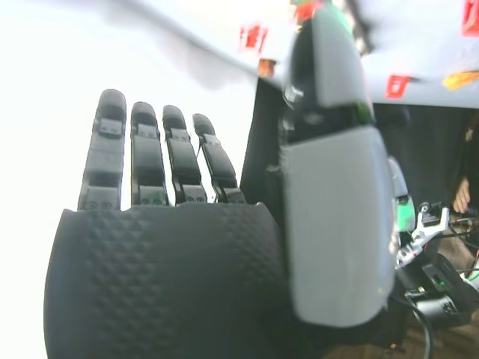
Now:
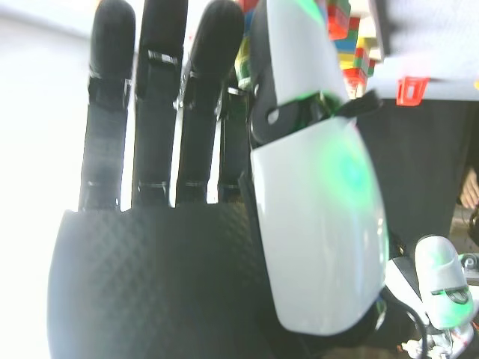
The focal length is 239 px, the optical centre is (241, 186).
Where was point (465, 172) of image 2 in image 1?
[459, 179]
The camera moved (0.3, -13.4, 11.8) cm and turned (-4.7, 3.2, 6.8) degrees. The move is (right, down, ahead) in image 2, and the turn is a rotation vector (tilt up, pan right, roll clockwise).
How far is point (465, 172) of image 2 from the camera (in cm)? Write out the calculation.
In image 1: (459, 179)
Lens distortion: too large to triangulate
Depth ≈ 69.0 cm
